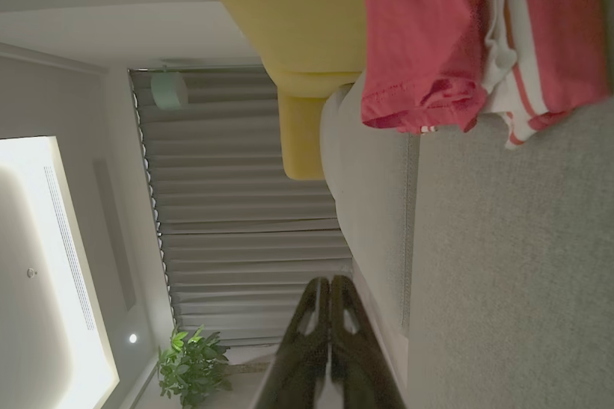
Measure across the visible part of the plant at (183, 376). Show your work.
True size ≈ 73.4 cm
Edges: (161, 394), (222, 345)
Apparent size = √((222 - 161)² + (394 - 345)²) = 78 px
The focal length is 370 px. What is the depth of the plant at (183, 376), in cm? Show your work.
Distance from the camera = focal length × true size / apparent size = 370 × 73.4 / 78 = 348.2 cm
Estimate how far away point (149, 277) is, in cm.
381.9
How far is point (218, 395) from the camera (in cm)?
347.7
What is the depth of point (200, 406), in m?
3.328
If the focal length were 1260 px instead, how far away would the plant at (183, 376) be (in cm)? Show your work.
Distance from the camera = focal length × true size / apparent size = 1260 × 73.4 / 78 = 1185.7 cm
